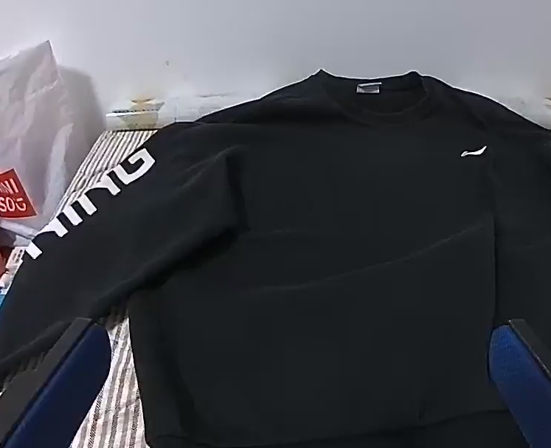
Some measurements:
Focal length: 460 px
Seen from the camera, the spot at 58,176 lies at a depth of 659 mm.
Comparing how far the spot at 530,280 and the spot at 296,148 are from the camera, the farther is the spot at 296,148.
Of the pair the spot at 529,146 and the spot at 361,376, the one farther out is the spot at 529,146.
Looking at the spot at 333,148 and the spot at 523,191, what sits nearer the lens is the spot at 523,191.
